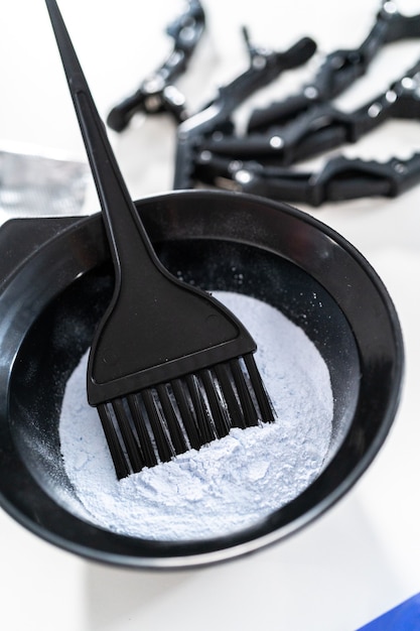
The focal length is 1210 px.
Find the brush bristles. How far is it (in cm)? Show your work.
Location: (184, 414)
Endpoints: (108, 443), (263, 386)
Size in pixels = sqrt((263 - 108)**2 + (443 - 386)**2) = 165 px
Physical size ~ 5.5 cm
Depth = focal length * physical size / size in pixels = 1210 * 5.5 / 165 = 40.3 cm
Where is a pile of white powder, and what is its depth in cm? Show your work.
Location: (219, 464)
Endpoints: (84, 512), (329, 387)
Size in pixels = sqrt((329 - 84)**2 + (512 - 387)**2) = 275 px
Physical size ~ 9.1 cm
Depth = focal length * physical size / size in pixels = 1210 * 9.1 / 275 = 40.0 cm
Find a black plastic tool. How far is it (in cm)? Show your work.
Location: (232, 101)
Endpoints: (173, 185), (302, 38)
Size in pixels = sqrt((302 - 173)**2 + (185 - 38)**2) = 196 px
Physical size ~ 9.0 cm
Depth = focal length * physical size / size in pixels = 1210 * 9.0 / 196 = 55.6 cm
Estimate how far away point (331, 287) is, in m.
0.40
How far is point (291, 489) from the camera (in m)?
0.38
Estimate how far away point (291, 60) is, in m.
0.58
